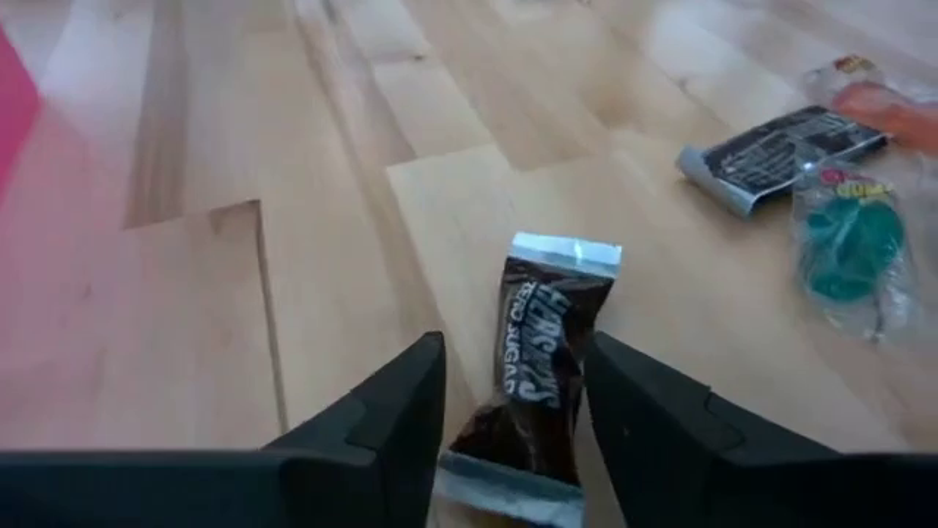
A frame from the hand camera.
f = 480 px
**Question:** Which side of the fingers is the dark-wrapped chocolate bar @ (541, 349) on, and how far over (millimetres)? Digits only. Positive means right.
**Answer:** +6

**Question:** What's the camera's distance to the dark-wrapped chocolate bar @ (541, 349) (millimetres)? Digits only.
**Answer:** 109

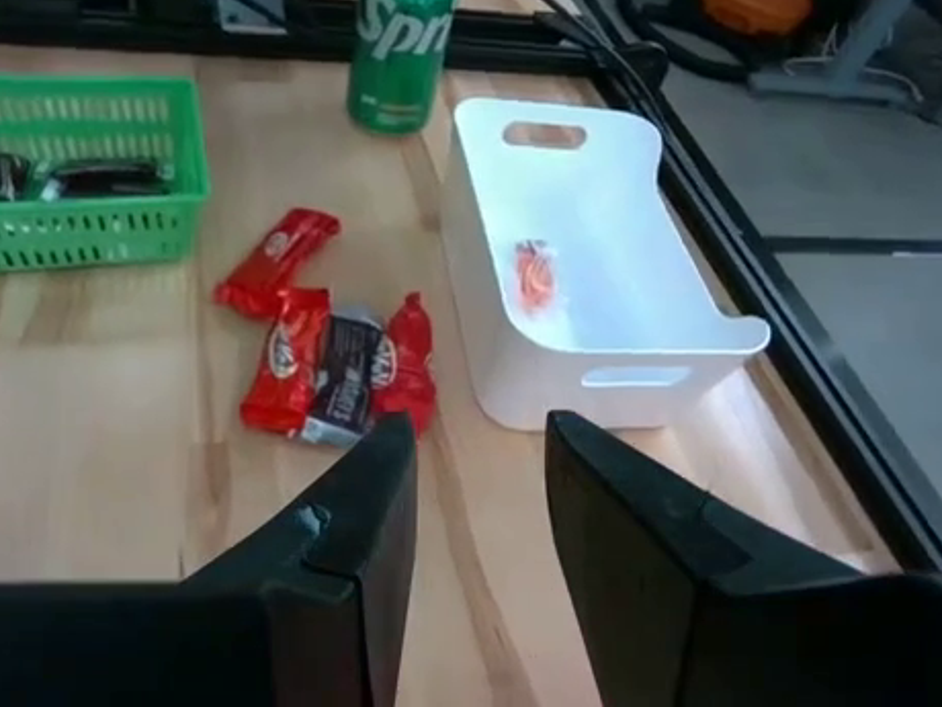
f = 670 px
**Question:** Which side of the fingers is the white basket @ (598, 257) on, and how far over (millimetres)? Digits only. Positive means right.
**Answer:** +102

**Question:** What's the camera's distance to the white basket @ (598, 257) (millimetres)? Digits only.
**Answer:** 452

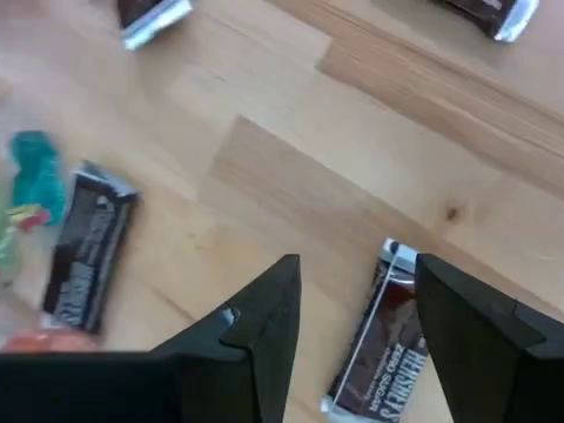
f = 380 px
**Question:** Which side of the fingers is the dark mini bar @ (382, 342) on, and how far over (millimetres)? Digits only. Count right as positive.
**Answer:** +10

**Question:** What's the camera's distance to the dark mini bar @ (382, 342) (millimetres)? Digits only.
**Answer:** 149

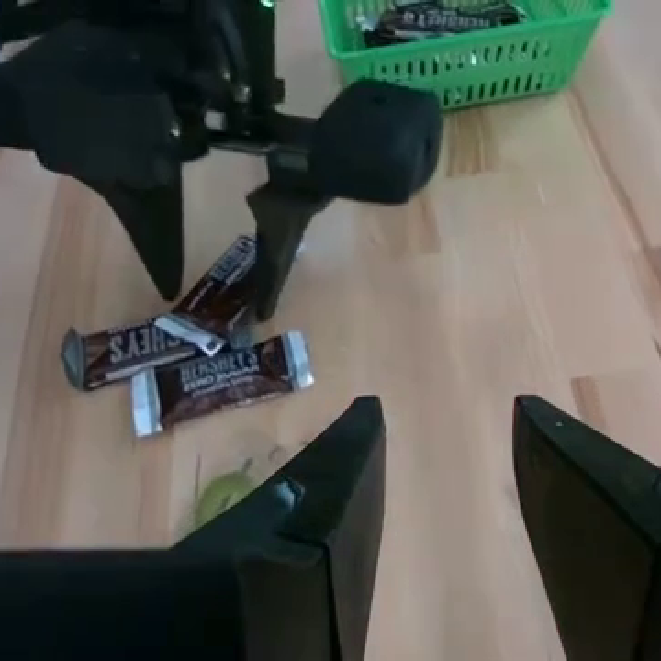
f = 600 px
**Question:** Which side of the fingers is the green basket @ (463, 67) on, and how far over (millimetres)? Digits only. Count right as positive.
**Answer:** +21

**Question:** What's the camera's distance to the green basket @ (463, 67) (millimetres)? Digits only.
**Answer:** 324

